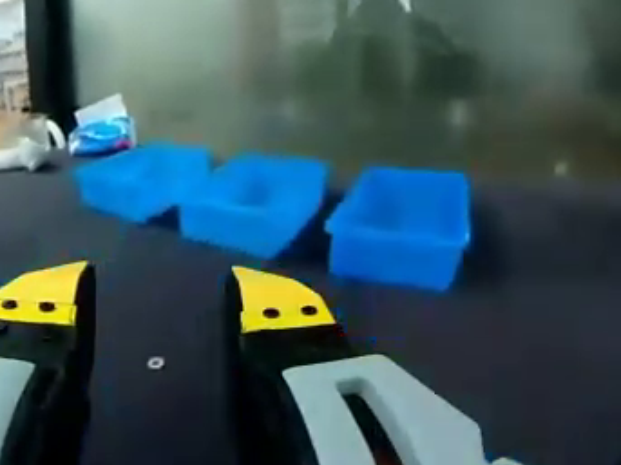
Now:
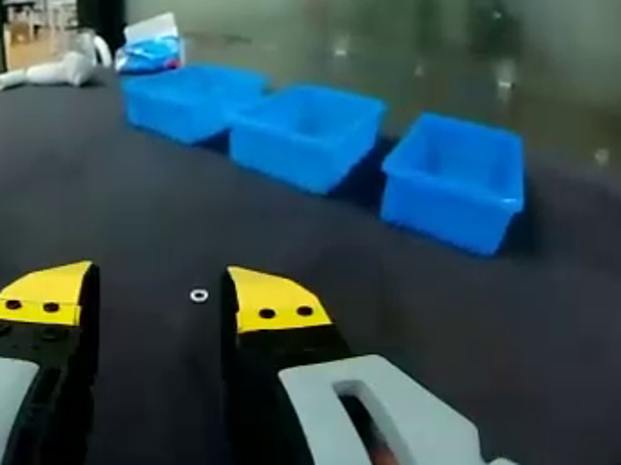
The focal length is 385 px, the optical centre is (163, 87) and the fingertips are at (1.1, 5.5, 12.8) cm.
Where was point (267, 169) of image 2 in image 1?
[216, 240]
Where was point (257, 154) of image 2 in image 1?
[207, 228]
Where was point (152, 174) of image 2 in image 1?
[108, 251]
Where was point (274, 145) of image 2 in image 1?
[222, 217]
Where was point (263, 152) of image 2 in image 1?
[212, 225]
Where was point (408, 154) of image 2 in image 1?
[352, 212]
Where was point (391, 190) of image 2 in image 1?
[337, 249]
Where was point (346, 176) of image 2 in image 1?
[294, 239]
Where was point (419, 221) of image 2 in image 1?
[367, 272]
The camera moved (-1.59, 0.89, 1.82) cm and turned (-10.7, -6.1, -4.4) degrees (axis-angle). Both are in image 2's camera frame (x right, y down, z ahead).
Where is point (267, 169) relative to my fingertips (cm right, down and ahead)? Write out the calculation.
Same point in image 1: (216, 240)
Lens distortion: too large to triangulate
Depth ≈ 34.9 cm
Right of the camera ≈ 9.8 cm
Down from the camera ≈ 7.7 cm
From the fingertips = (right, down, depth) - fingertips = (9.8, 7.7, 34.9) - (1.1, 5.5, 12.8) = (8.7, 2.2, 22.1) cm
If I closed now, would that point be between the fingertips? no
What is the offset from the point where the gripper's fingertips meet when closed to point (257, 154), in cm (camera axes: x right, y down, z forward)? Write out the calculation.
Same point in image 1: (207, 228)
Lens distortion: too large to triangulate
Depth ≈ 35.2 cm
Right of the camera ≈ 8.9 cm
Down from the camera ≈ 6.4 cm
From the fingertips = (right, down, depth) - fingertips = (8.9, 6.4, 35.2) - (1.1, 5.5, 12.8) = (7.8, 0.9, 22.4) cm
If I closed now, would that point be between the fingertips? no
